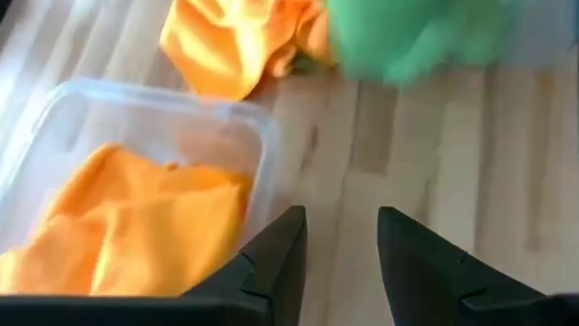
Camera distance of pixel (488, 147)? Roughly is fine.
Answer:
36 cm or so.
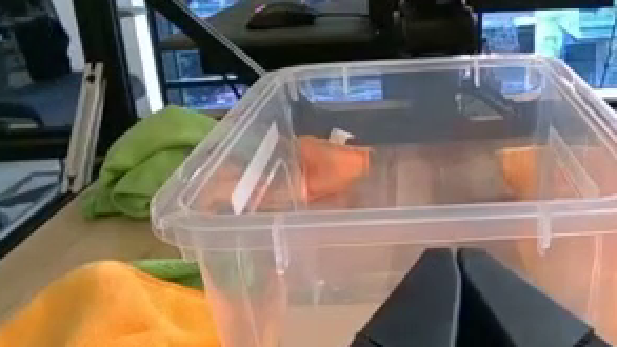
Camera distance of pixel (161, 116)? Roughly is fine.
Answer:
66 cm or so.
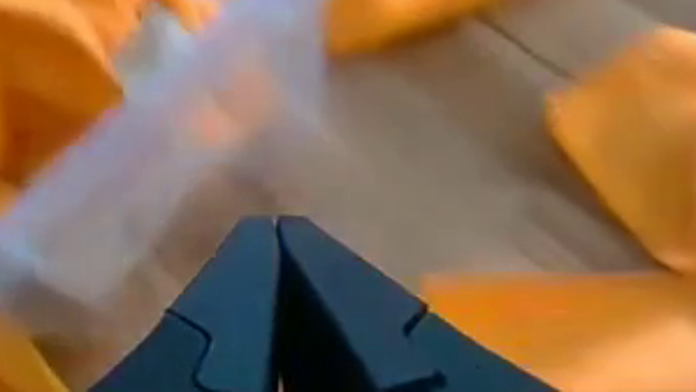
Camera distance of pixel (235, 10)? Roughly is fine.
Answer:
18 cm or so.
